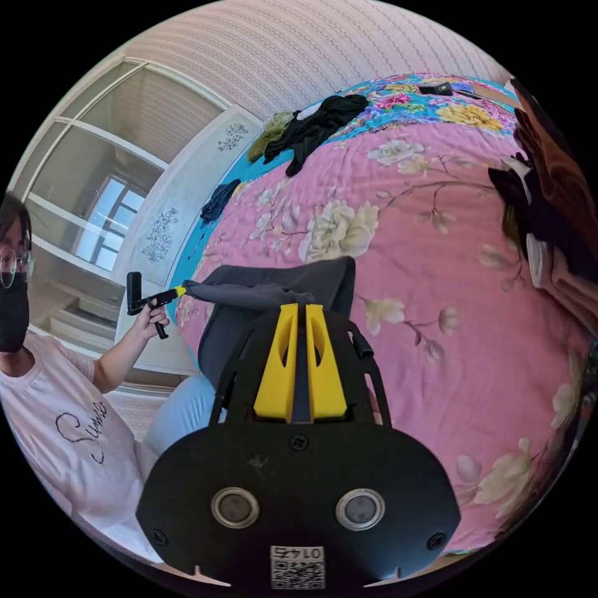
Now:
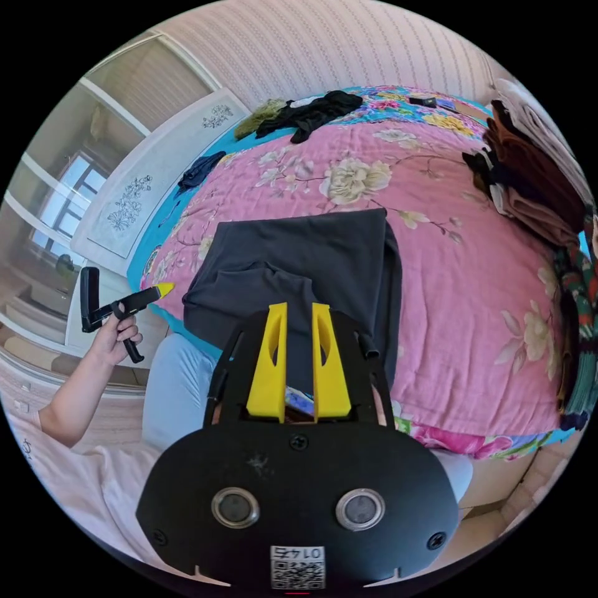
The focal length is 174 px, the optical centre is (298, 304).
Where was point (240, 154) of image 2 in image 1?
[248, 185]
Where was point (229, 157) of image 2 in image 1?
[241, 188]
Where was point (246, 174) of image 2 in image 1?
[246, 219]
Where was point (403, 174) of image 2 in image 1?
[393, 227]
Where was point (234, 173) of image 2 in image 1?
[239, 214]
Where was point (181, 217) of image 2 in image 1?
[202, 256]
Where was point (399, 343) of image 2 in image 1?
hidden
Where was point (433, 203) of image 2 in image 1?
[423, 281]
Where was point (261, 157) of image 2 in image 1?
[259, 197]
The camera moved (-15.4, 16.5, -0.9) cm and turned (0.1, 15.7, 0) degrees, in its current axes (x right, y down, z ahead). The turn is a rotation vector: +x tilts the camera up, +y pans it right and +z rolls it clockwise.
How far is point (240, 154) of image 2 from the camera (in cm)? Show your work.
Match in image 1: (248, 185)
Lens distortion: too large to triangulate
Depth by eye ≈ 67.0 cm
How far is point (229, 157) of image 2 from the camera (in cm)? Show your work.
Match in image 1: (241, 188)
Lens distortion: too large to triangulate
Depth by eye ≈ 72.3 cm
